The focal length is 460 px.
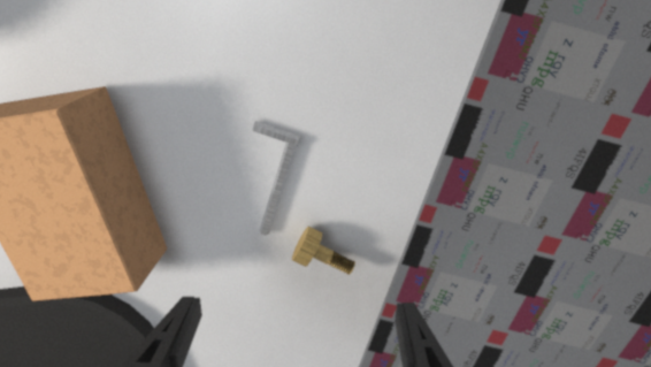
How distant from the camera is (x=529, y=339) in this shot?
3.716 feet

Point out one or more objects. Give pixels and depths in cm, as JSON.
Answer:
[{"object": "bolt", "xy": [316, 251], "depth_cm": 23.0}, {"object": "box", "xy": [62, 193], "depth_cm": 19.8}, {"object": "hex key", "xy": [282, 170], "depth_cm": 22.1}]

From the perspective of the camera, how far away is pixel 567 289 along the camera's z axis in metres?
1.058

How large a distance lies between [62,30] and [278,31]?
0.097m

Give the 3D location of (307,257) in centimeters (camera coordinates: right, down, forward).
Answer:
(-0.9, 3.6, 22.5)

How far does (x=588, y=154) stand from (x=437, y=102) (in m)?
0.854

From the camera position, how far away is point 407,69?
7.87 inches

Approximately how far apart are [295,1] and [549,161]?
0.872 meters

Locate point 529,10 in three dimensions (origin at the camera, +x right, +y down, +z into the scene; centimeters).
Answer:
(35.9, -30.3, 81.3)

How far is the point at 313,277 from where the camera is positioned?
9.97 inches

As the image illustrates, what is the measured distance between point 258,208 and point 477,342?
1074mm

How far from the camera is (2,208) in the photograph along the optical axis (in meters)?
0.205

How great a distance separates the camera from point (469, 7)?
0.187 meters

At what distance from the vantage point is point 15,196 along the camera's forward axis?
20.1cm

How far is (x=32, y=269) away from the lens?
0.218 metres
